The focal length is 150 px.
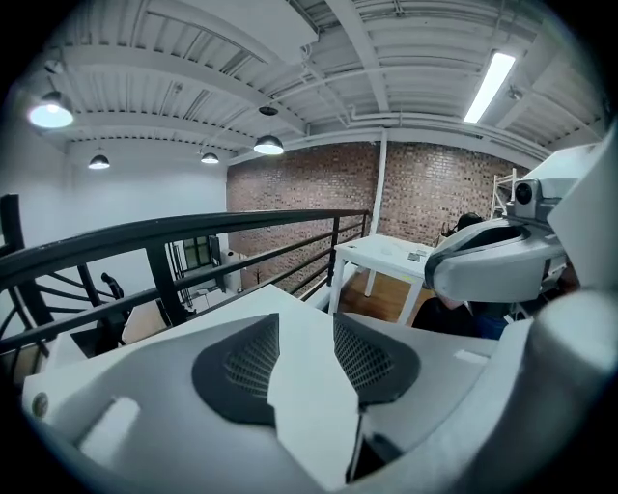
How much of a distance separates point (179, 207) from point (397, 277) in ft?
20.028

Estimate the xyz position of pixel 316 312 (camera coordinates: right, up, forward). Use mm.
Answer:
(16, -190, 389)

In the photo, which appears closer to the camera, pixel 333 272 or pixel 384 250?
pixel 384 250

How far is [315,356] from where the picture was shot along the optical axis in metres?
0.258

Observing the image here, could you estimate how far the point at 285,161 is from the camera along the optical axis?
3.625 m

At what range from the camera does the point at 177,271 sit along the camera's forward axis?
4.370 meters

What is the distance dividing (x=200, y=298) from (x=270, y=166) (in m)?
5.799

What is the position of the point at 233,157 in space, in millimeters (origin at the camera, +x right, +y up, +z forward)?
(-3124, 3521, 5003)

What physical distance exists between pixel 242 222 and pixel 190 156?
5.740m

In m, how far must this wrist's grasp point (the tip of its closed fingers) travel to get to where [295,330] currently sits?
0.268

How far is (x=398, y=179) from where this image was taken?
2.342m

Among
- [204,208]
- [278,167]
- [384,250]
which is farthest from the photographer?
[204,208]

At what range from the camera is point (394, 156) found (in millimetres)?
2277

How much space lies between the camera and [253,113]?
247.6 centimetres

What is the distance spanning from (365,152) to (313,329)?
3.205 m

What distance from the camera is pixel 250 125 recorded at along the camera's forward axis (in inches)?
119.88

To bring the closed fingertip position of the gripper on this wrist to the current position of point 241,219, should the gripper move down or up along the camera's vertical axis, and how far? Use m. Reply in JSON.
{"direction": "up", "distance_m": 0.157}

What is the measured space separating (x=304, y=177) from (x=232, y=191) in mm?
3501

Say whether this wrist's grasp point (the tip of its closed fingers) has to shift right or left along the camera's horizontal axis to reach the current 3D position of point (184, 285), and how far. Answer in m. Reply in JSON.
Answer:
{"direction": "left", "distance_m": 0.453}

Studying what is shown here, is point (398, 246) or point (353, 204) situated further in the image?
point (353, 204)

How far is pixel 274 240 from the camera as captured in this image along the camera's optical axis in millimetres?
4354

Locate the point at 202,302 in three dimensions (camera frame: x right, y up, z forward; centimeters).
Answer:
(-434.8, -233.4, 487.2)

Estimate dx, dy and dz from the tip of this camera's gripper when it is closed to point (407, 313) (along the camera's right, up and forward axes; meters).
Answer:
(0.537, -0.332, 0.577)

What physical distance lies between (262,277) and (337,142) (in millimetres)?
4692

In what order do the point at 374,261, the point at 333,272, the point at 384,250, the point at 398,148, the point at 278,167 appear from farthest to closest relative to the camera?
1. the point at 278,167
2. the point at 398,148
3. the point at 333,272
4. the point at 384,250
5. the point at 374,261

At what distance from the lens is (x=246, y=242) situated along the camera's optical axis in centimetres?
522.3

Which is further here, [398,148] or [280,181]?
[280,181]
